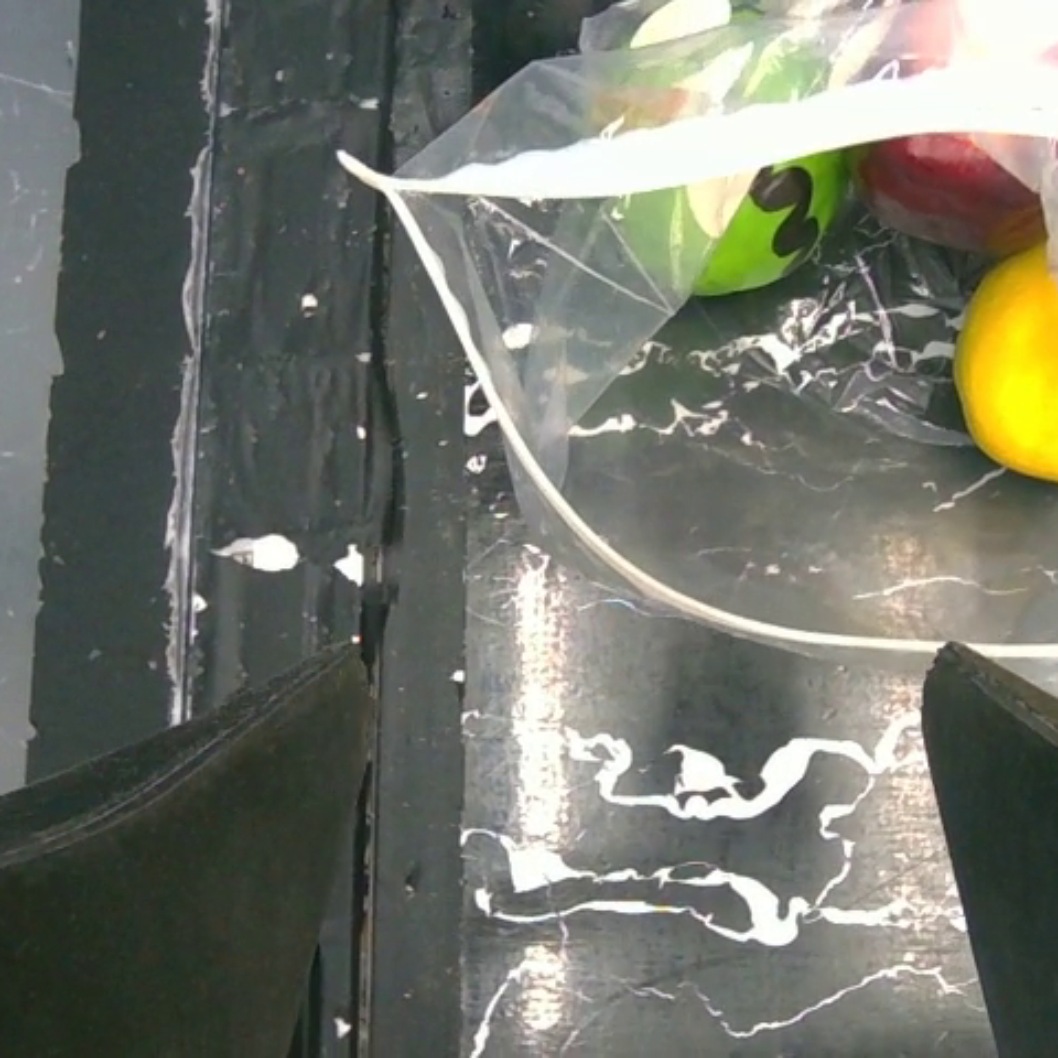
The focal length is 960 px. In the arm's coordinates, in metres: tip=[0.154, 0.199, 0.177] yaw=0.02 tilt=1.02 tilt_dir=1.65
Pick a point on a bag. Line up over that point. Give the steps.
Bag: at (754, 472)
Going straight down, the gripper lands at: (687, 668)
Offset right in the picture ≈ 0.023 m
Offset up in the picture ≈ 0.064 m
Picture right, in the arm's axes = (cos(yaw), sin(yaw)) = (cos(0.02), sin(0.02)) = (1.000, 0.020)
Picture up, in the arm's axes = (-sin(yaw), cos(yaw)) = (-0.020, 1.000)
Move = offset right · picture right + offset up · picture up = 0.023 · (1.000, 0.020) + 0.064 · (-0.020, 1.000) = (0.022, 0.064) m
New position = tip + move = (0.154, 0.199) + (0.022, 0.064) = (0.176, 0.263) m
Length of the move = √(0.022² + 0.064²) = 0.068 m
Lined up already (within 0.02 m)? 0.068 ≥ 0.02, so no
